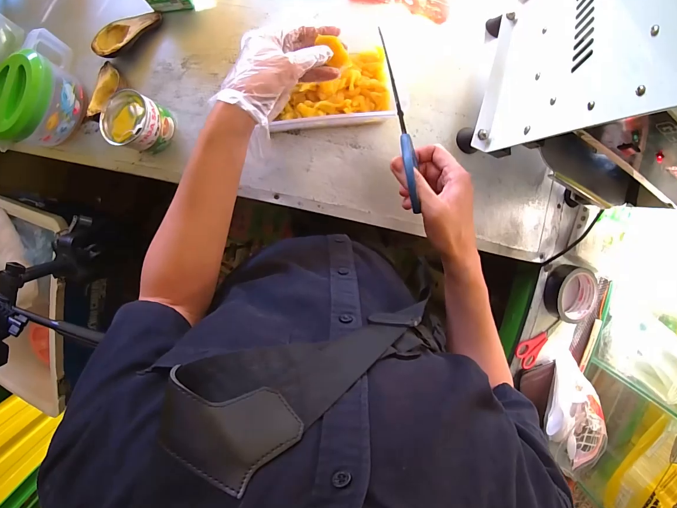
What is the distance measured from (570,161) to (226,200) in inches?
15.94

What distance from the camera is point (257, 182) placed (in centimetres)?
49.2

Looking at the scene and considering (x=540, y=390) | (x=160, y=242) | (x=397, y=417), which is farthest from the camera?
(x=540, y=390)

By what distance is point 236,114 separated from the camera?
1.009ft

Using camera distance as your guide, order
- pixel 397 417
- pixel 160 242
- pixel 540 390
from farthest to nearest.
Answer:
pixel 540 390, pixel 160 242, pixel 397 417

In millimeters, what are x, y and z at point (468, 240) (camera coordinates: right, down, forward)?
(142, -13, 377)

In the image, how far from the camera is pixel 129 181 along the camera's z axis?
3.595 ft

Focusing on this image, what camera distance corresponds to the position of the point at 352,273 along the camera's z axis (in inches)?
15.39

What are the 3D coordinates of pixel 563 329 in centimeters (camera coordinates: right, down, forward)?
(41.1, 14.5, 55.8)

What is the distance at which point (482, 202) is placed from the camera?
52.0cm

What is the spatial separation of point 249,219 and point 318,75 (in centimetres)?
102.4

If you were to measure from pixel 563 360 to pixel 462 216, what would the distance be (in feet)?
1.35

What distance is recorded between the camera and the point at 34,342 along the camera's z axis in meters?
0.63

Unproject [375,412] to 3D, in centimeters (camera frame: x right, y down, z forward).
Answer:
(2.5, 10.2, 21.6)

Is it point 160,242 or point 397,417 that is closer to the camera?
point 397,417

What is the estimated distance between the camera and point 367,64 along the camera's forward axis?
1.511 ft

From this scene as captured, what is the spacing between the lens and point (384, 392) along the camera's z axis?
0.24 metres

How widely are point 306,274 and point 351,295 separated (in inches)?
2.14

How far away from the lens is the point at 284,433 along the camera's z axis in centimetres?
19.4

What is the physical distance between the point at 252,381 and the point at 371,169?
1.182 feet

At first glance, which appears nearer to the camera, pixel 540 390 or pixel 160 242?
pixel 160 242

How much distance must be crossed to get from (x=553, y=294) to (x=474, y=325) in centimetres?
26.6
